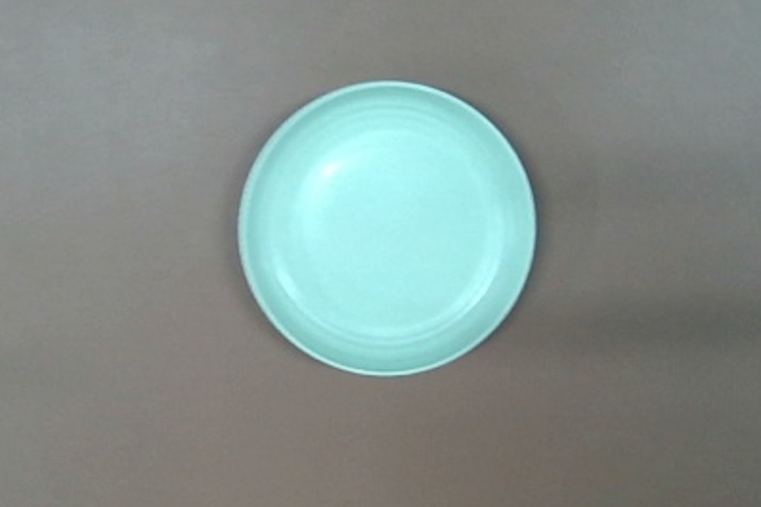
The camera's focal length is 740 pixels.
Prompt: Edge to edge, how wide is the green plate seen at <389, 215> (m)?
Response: approximately 0.201 m

